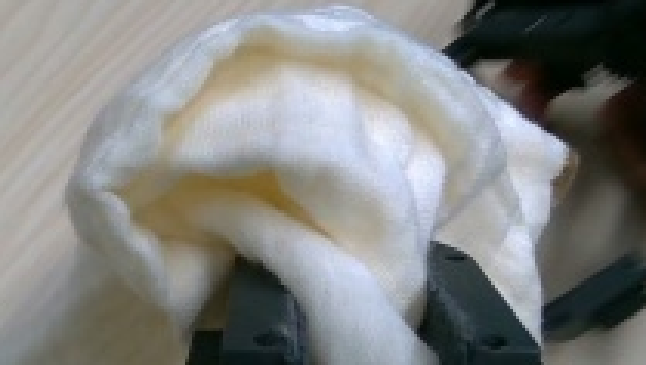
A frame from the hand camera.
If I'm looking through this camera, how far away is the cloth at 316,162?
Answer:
Approximately 0.089 m.
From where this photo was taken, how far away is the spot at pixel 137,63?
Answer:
Approximately 0.276 m.
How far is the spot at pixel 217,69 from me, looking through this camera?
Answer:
Approximately 0.096 m.
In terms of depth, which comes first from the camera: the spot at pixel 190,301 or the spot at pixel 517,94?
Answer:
The spot at pixel 190,301.
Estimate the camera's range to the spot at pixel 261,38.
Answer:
Approximately 0.098 m.
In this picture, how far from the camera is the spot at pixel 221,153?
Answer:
Approximately 0.091 m.
